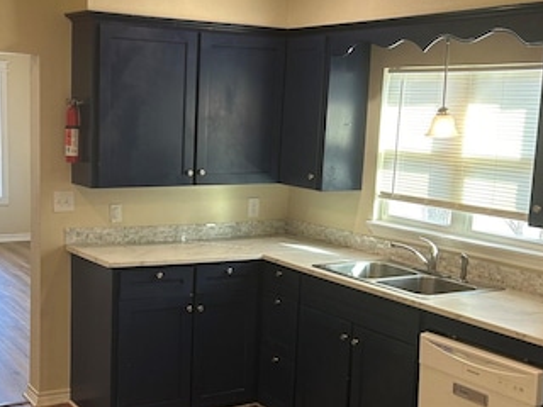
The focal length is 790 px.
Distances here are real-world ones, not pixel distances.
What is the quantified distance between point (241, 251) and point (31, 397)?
1478 mm

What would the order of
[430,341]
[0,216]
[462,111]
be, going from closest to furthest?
1. [430,341]
2. [462,111]
3. [0,216]

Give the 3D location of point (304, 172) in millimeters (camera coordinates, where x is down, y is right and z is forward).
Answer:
(-177, 183, 4534)

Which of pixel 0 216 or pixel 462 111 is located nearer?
pixel 462 111

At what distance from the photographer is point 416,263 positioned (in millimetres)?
4205

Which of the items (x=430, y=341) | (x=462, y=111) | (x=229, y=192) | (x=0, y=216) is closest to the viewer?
(x=430, y=341)

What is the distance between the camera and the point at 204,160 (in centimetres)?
444

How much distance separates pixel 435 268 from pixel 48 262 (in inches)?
81.4

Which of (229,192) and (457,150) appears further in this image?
(229,192)

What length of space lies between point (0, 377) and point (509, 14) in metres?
3.52

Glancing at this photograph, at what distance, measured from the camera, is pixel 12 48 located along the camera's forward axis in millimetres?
4083

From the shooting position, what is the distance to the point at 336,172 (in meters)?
4.49

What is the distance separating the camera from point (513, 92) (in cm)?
380

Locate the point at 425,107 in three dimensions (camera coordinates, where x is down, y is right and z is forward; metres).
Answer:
(-0.50, 0.80, 4.27)

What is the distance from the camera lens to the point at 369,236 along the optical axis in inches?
179

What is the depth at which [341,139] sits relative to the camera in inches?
177

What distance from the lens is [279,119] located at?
15.4ft

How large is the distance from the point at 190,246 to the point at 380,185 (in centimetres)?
113

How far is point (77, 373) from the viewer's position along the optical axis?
4.34 metres

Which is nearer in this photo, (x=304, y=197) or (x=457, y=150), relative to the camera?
(x=457, y=150)

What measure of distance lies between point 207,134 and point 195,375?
1.34 metres

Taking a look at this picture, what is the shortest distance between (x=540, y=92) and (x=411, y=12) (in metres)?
0.76

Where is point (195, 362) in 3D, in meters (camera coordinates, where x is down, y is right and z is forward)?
(0.87, -0.41, 4.25)
